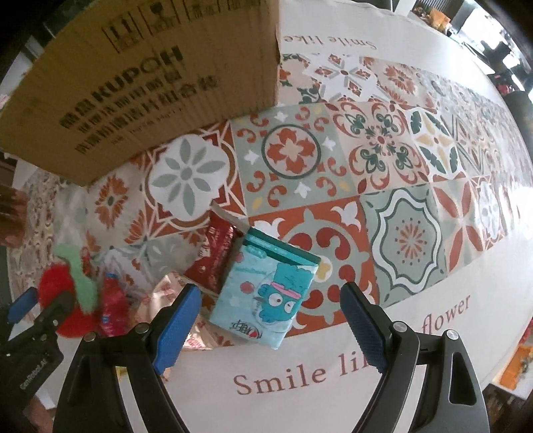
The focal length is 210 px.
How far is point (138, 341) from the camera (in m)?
0.059
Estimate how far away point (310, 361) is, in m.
0.144
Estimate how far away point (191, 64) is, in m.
0.089
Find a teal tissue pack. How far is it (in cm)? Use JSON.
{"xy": [266, 292], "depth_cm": 12.4}
